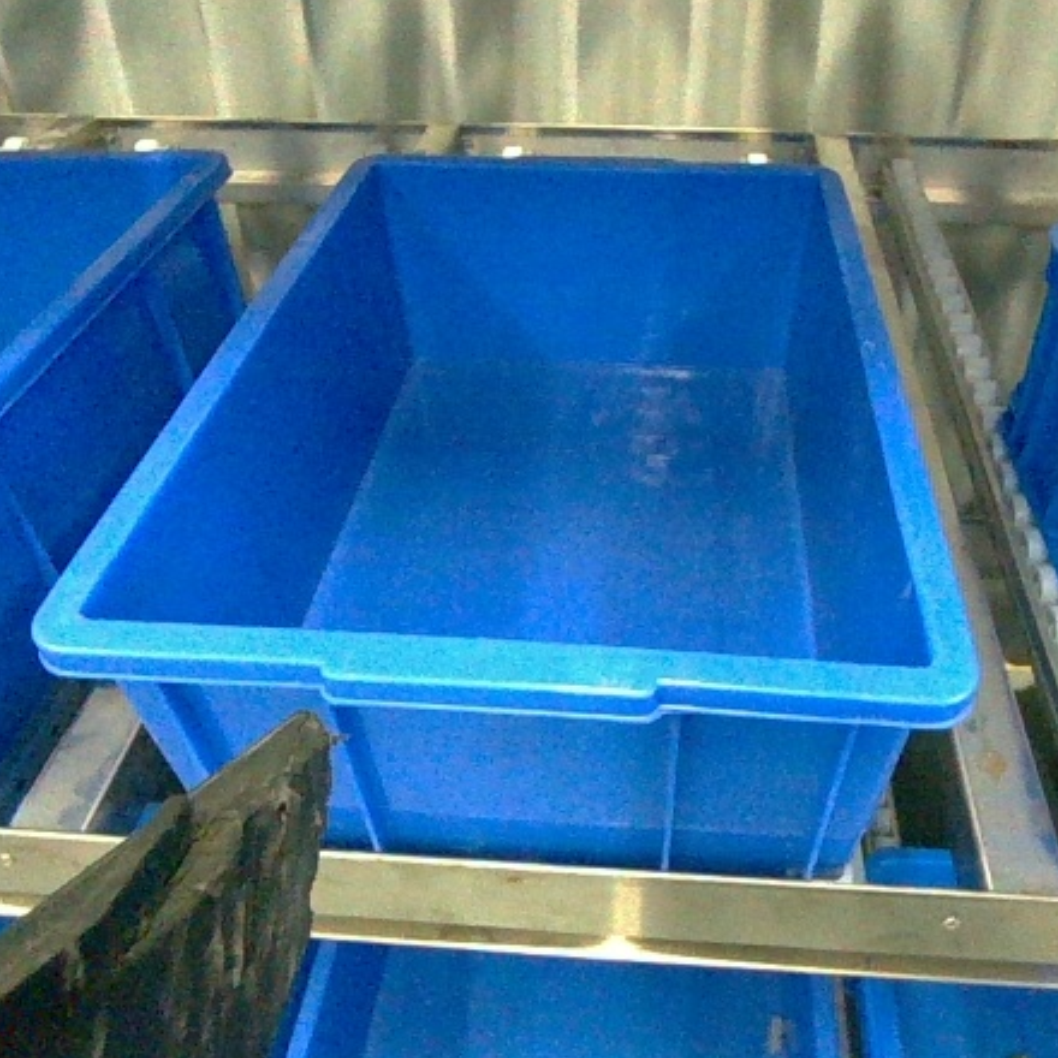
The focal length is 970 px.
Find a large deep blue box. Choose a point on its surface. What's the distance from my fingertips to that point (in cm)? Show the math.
Where the fingertips would meet: pixel (712, 737), depth: about 10.2 cm
Large deep blue box: pixel (542, 486), depth: about 68.4 cm
Ahead = object depth - fingertip depth = 68.4 - 10.2 = 58.2 cm
Right of the fingertips: about -7.0 cm
Down from the fingertips: about -5.5 cm
Distance = sqrt(ahead^2 + right^2 + down^2) = sqrt(58.2^2 + (-7.0)^2 + (-5.5)^2) = 58.9 cm
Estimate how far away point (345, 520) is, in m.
0.65
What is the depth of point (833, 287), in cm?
63.0
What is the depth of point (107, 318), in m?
0.59
